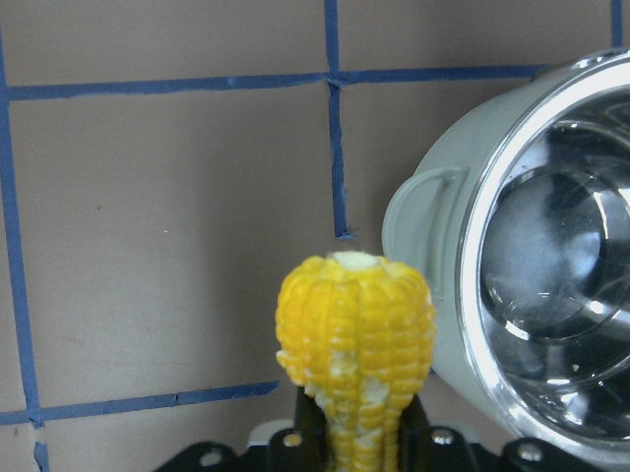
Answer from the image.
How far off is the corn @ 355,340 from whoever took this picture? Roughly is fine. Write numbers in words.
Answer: Thirteen centimetres.
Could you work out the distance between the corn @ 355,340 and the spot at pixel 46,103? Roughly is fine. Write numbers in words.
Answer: Thirty-two centimetres.
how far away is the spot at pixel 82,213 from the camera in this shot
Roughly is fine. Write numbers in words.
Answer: Thirty-four centimetres.
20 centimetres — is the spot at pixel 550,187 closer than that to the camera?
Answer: No.
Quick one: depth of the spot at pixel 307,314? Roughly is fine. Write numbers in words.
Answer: Fourteen centimetres.
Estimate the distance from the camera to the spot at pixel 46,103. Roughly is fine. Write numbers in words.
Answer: Thirty-three centimetres.
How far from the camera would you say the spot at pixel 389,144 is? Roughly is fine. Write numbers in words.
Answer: Thirty-six centimetres.
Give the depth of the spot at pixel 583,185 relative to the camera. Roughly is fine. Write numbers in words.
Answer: Thirty-five centimetres.
